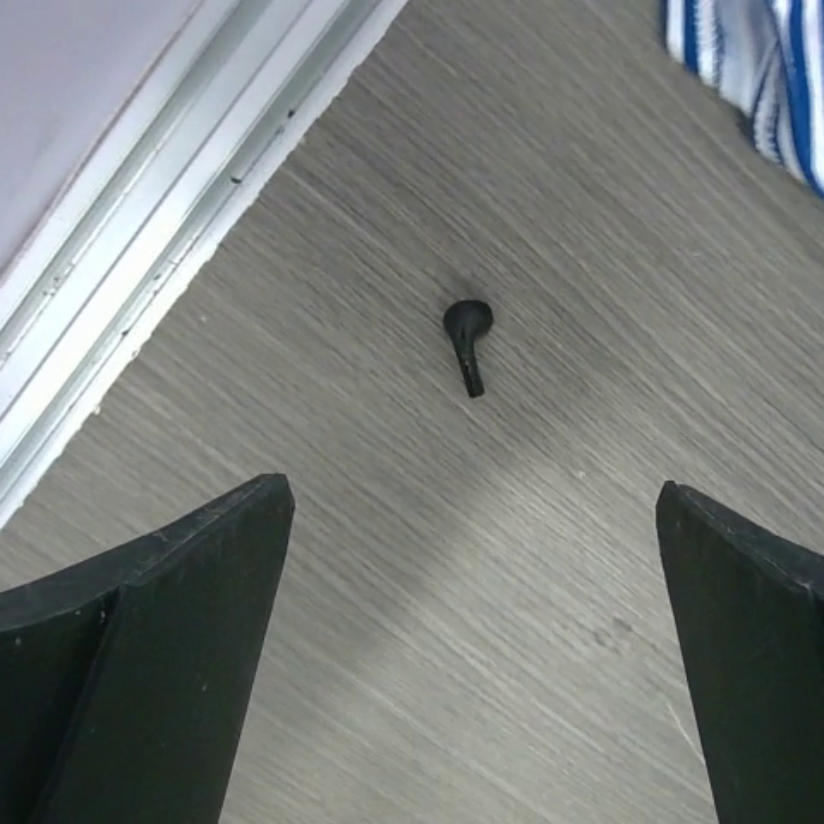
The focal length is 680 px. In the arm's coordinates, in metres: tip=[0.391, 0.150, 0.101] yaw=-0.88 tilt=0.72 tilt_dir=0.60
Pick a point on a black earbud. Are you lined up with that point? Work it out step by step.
Black earbud: pixel (467, 321)
Where the gripper would land, going straight down: (455, 424)
Error right in the image ≈ 0.004 m
Error up in the image ≈ 0.036 m
Image right, in the arm's axes = (cos(yaw), sin(yaw)) = (cos(-0.88), sin(-0.88)) = (0.637, -0.771)
Image up, in the arm's axes = (-sin(yaw), cos(yaw)) = (0.771, 0.637)
Move = error right * image right + error up * image up = 0.004 * (0.637, -0.771) + 0.036 * (0.771, 0.637) = (0.030, 0.020) m
Goal = tip + move = (0.391, 0.150) + (0.030, 0.020) = (0.421, 0.170) m
Length of the move = sqrt(0.030^2 + 0.020^2) = 0.036 m
Lined up (within 0.02 m)? 0.036 >= 0.02, so no
